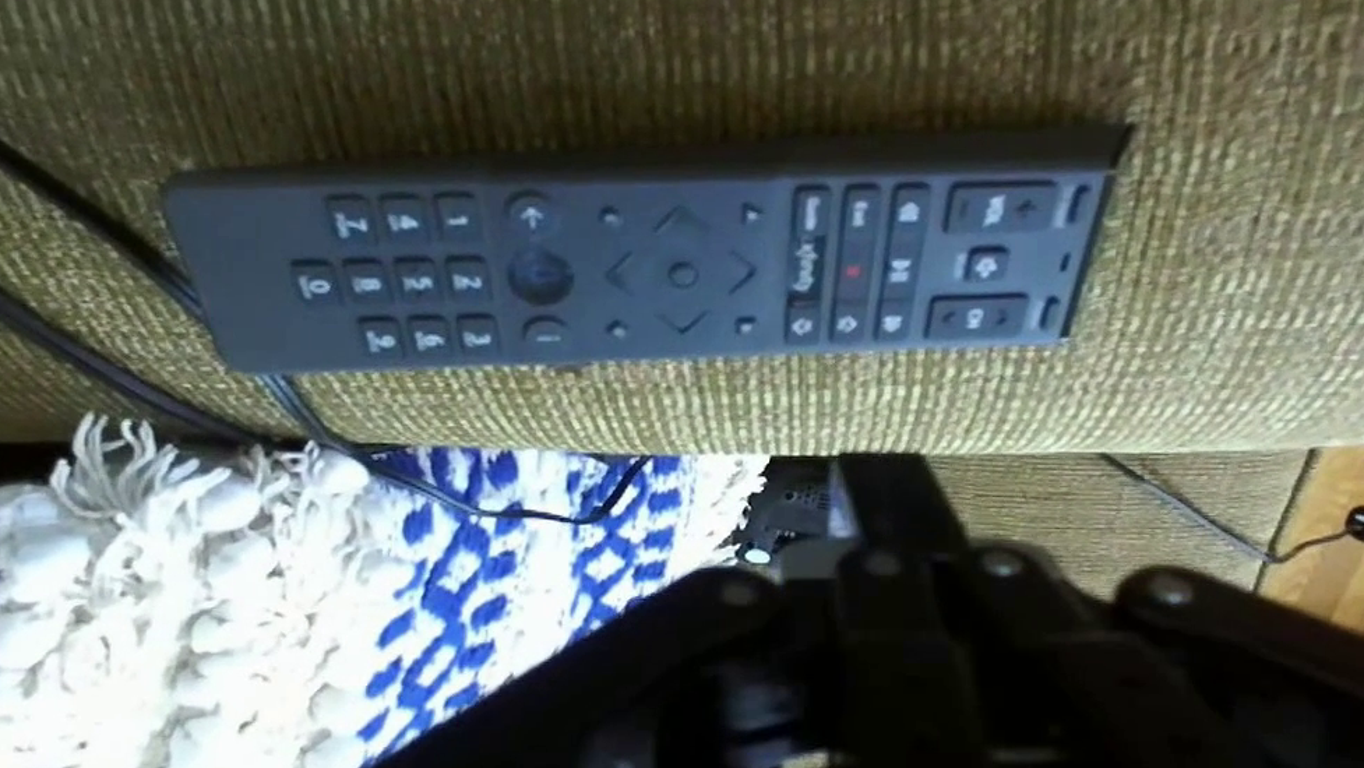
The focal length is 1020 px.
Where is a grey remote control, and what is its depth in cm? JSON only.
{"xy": [850, 243], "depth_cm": 19.3}
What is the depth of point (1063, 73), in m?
0.194
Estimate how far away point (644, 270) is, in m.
0.195
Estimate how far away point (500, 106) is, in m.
0.198
